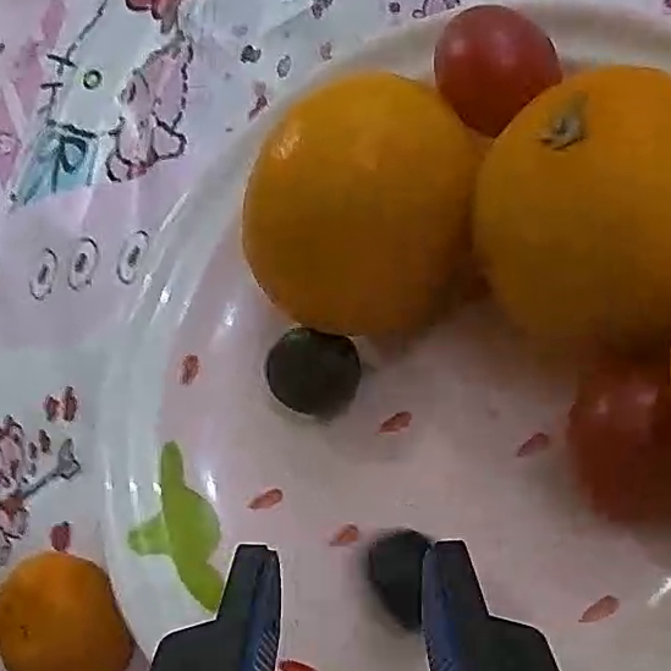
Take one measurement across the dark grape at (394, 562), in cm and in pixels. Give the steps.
True span ≈ 2.1 cm
Edge pixels: (390, 617), (398, 529)
Span in the image = sqrt((398 - 390)^2 + (617 - 529)^2) = 88 px
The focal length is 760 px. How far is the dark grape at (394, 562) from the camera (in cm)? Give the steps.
Depth = focal length * true span / span in the image = 760 * 2.1 / 88 = 18.1 cm
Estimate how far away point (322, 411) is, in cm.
19.9
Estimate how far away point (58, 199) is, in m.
0.271
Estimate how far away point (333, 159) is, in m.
0.154
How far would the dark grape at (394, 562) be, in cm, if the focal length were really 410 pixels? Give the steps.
Depth = focal length * true span / span in the image = 410 * 2.1 / 88 = 9.8 cm
